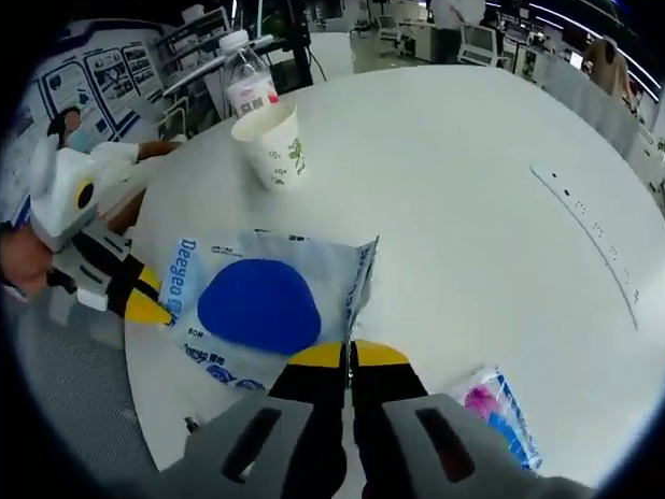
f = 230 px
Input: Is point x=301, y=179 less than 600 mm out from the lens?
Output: yes
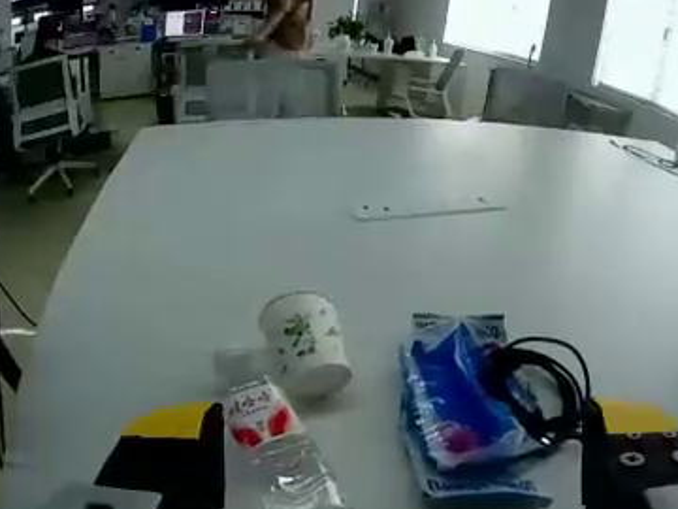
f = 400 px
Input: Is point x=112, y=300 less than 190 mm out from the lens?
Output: no
